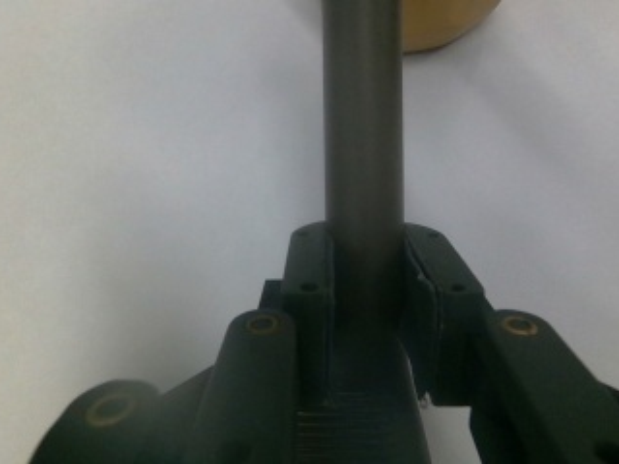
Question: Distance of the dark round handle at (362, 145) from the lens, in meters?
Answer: 0.083 m

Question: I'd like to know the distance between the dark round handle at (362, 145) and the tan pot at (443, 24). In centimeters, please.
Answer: 10.6 cm

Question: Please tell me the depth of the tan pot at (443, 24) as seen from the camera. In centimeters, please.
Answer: 15.8 cm

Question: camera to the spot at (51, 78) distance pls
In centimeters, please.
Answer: 19.3 cm

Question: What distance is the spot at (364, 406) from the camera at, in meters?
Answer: 0.082 m

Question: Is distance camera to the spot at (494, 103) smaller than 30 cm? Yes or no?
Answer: yes

